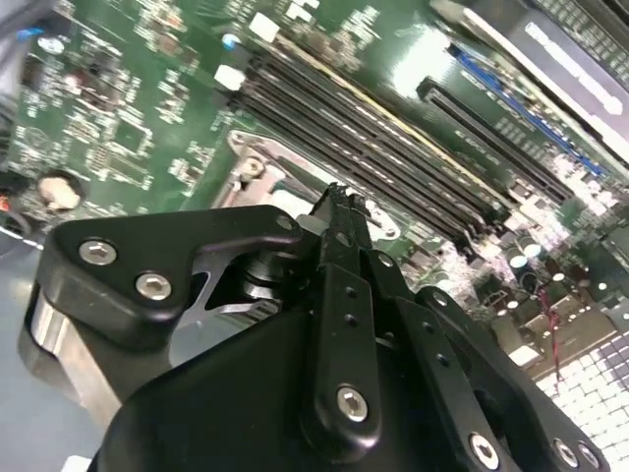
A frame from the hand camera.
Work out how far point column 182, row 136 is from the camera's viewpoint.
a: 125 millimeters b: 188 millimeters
b: 188 millimeters
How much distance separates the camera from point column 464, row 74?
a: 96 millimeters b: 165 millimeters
b: 165 millimeters
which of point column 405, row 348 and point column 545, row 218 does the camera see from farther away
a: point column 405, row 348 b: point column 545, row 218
b: point column 545, row 218
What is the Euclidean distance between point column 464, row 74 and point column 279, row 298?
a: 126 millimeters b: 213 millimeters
a: 126 millimeters
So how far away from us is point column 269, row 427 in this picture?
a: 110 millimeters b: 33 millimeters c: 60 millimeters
c: 60 millimeters
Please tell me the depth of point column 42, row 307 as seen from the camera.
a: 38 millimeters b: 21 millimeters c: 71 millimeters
c: 71 millimeters
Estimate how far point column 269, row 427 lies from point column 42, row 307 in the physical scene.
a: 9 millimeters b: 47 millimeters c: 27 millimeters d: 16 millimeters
b: 47 millimeters
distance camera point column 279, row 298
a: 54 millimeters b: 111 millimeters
b: 111 millimeters
